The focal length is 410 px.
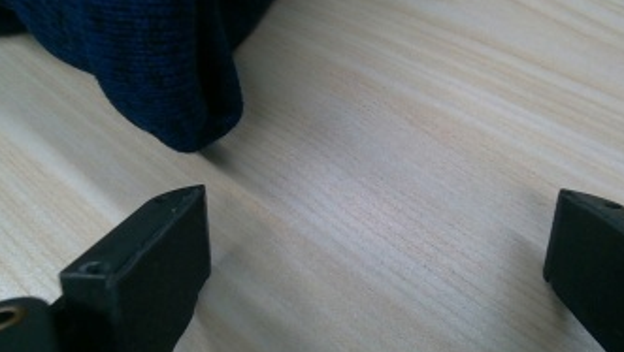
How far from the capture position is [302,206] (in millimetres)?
112

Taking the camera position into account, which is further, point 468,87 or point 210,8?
point 468,87

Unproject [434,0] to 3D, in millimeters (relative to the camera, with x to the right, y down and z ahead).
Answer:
(45, -64, 148)

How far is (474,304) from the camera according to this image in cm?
9.7

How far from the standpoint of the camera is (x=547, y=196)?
10.9 cm

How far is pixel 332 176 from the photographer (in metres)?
0.115

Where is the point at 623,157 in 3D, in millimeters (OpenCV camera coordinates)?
(90, -5, 113)

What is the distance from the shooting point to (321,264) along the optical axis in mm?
104

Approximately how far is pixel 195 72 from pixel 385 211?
0.059 m

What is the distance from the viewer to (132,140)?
0.125 meters

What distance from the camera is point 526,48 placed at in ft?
0.441

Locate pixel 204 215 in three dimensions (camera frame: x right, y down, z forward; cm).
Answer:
(-2.2, 0.8, 8.5)

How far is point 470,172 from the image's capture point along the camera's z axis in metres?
0.114

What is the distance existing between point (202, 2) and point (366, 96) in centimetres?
5.5

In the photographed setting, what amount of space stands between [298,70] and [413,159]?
0.048m

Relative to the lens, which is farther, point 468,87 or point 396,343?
point 468,87

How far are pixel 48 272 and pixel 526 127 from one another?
5.42 inches

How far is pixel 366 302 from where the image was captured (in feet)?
0.324

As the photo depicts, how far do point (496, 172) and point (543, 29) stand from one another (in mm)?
63

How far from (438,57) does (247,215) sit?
3.19 inches

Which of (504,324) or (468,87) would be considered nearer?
(504,324)
